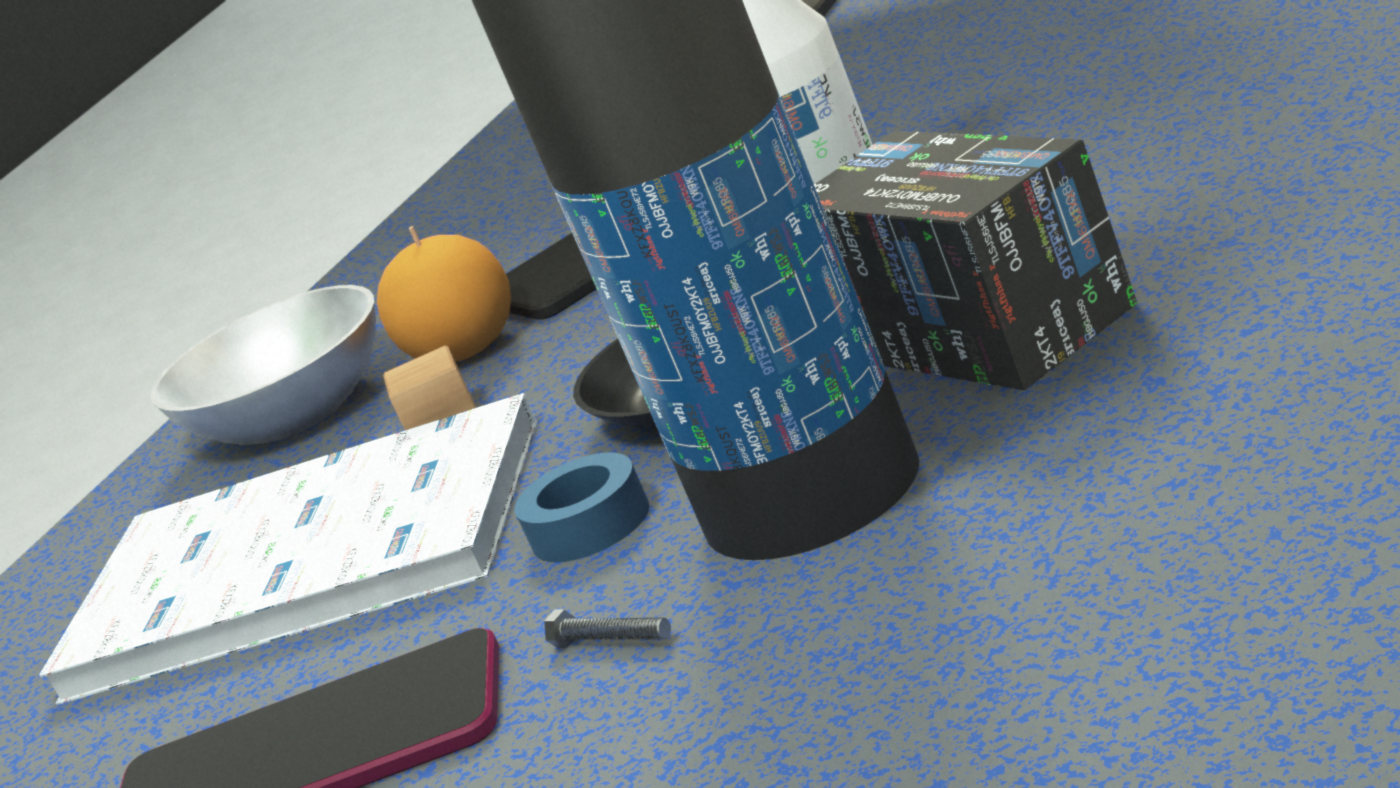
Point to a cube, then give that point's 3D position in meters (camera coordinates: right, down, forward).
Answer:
[428, 389], at (-0.124, -0.002, 1.082)

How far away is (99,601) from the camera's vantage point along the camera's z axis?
3.411 ft

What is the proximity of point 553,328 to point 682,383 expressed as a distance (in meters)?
0.332

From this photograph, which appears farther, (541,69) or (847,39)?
(847,39)

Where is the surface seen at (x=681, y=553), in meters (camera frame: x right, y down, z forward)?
(-0.007, 0.061, 0.908)

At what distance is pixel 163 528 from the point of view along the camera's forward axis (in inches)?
42.83

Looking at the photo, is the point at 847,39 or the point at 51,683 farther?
the point at 847,39

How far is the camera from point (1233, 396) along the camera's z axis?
85.4 cm

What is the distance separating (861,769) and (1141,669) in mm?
91

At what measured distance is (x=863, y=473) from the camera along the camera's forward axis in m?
0.867

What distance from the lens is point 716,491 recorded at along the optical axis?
2.860 feet

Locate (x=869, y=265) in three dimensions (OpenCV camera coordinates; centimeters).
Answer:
(6.8, -5.2, 95.5)

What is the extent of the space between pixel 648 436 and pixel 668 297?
0.191m

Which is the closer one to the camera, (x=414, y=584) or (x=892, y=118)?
(x=414, y=584)

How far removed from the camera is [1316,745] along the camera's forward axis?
0.661m

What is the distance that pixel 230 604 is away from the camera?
3.228 feet

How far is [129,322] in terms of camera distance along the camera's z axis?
400.2cm

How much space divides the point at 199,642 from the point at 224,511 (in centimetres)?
10.9
